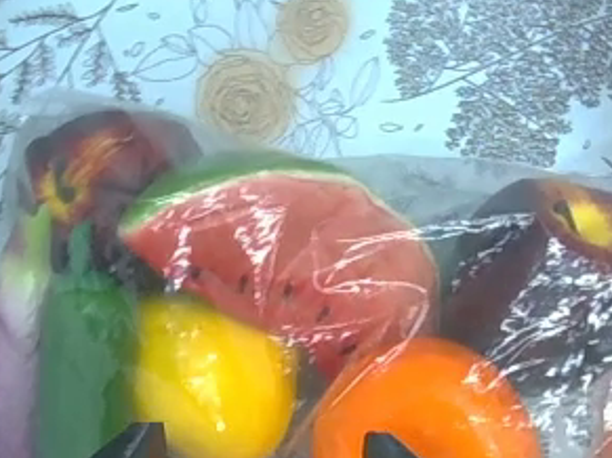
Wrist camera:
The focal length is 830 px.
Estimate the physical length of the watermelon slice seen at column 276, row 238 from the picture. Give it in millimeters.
96 mm.
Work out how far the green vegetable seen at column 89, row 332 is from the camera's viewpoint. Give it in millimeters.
262 mm.
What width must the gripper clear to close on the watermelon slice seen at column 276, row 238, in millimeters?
57 mm.
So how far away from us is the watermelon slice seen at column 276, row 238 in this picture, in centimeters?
26.1 cm.
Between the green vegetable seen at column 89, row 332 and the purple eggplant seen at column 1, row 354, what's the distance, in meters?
0.032 m.
